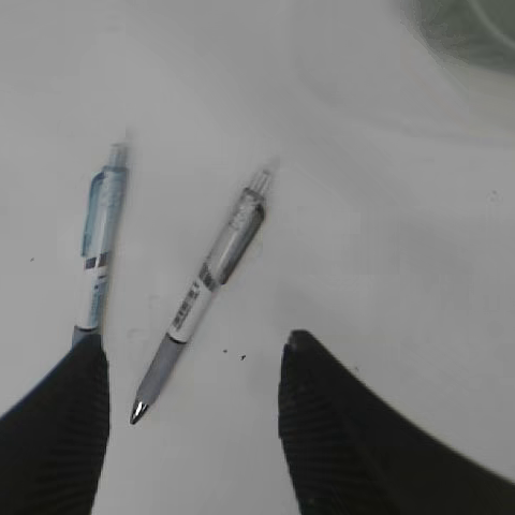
how much further does the gripper need to advance to be level with the blue pen near x=101, y=252
Tell me briefly.
=> About 5.5 inches.
Lateral shift needed to align the end effector with the blue pen near x=101, y=252? Tell me briefly.
=> About 1.7 inches left.
